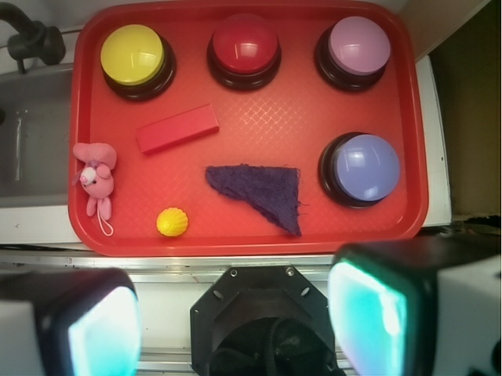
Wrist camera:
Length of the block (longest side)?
approximately 9.1 cm

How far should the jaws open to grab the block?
approximately 3.1 cm

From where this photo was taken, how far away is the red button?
approximately 28.2 cm

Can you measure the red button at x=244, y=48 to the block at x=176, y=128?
approximately 11.7 cm

